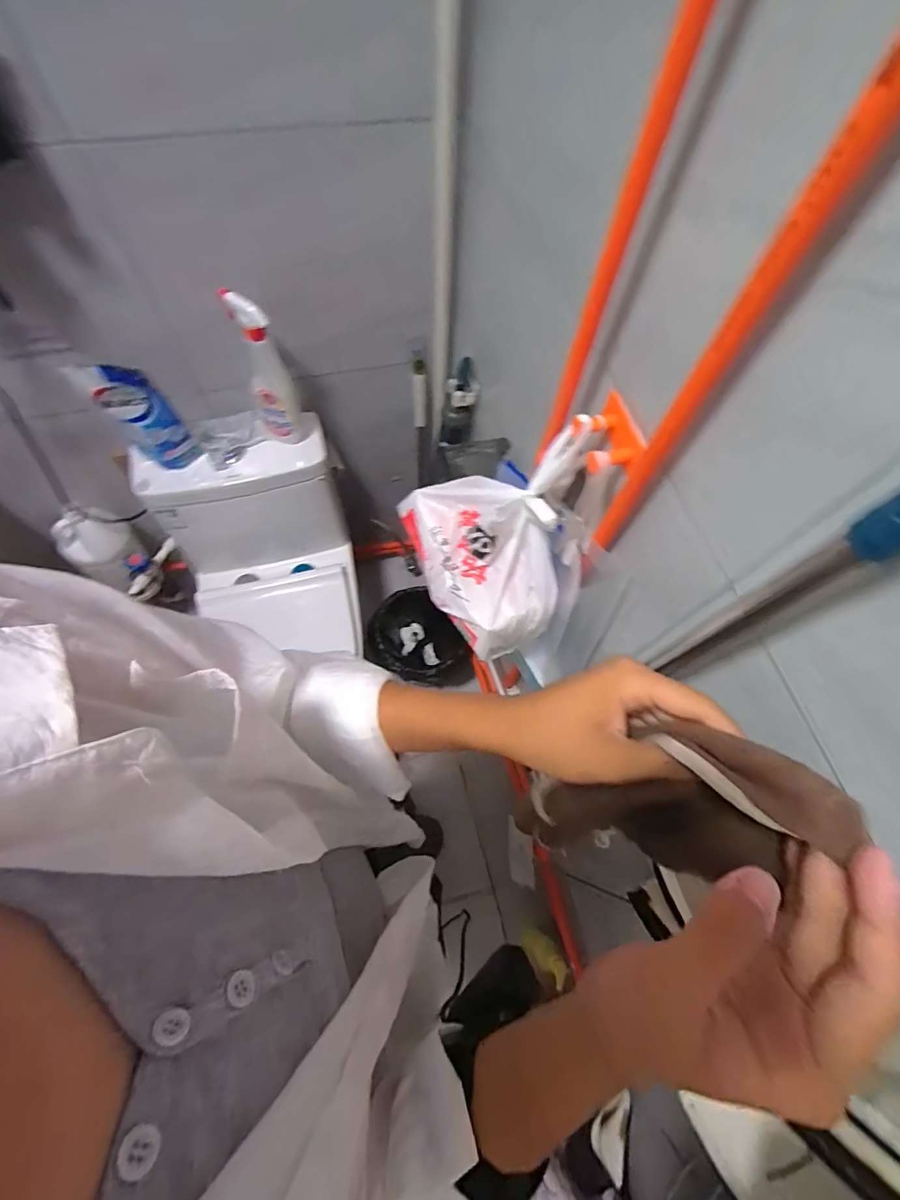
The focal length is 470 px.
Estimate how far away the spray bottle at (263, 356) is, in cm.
88.1
